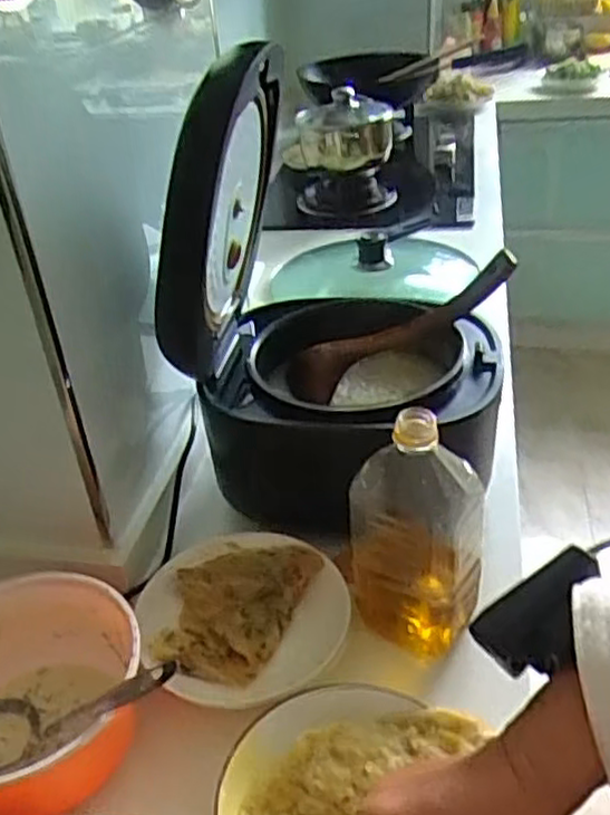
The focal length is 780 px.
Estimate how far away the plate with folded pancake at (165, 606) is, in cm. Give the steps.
Endpoints: (134, 613), (352, 613)
True size ≈ 18.3 cm
Size in pixels = 352 - 134 = 218 px
Distance from the camera = focal length × true size / size in pixels = 780 × 18.3 / 218 = 65.5 cm
